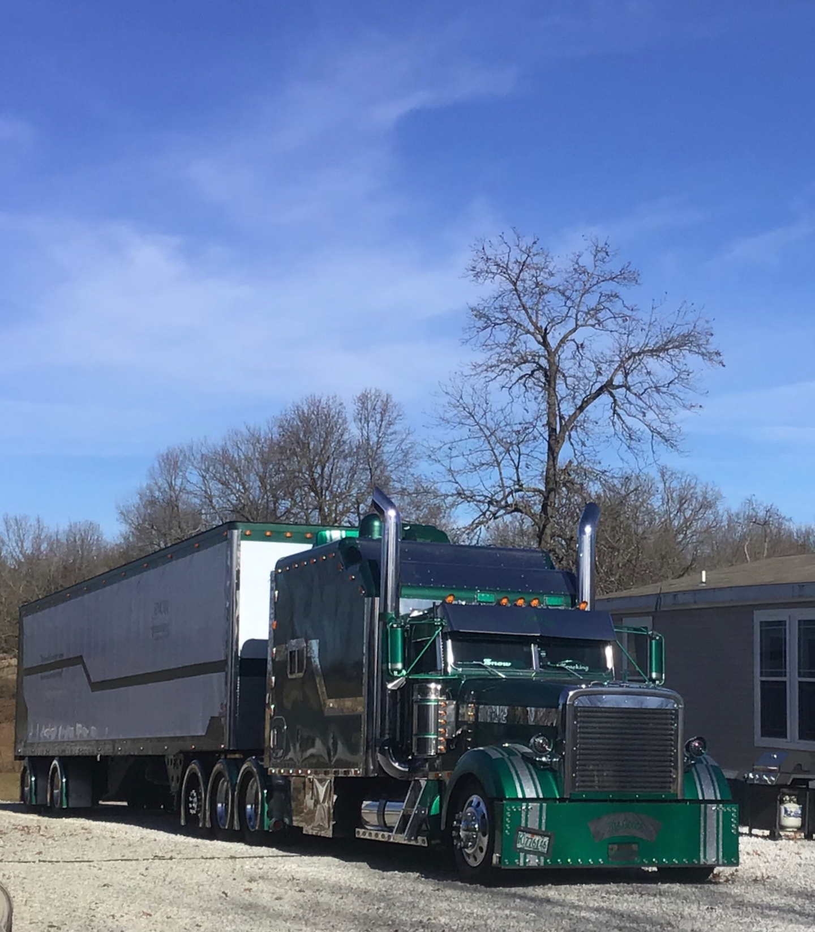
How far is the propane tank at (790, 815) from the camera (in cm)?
1400.0
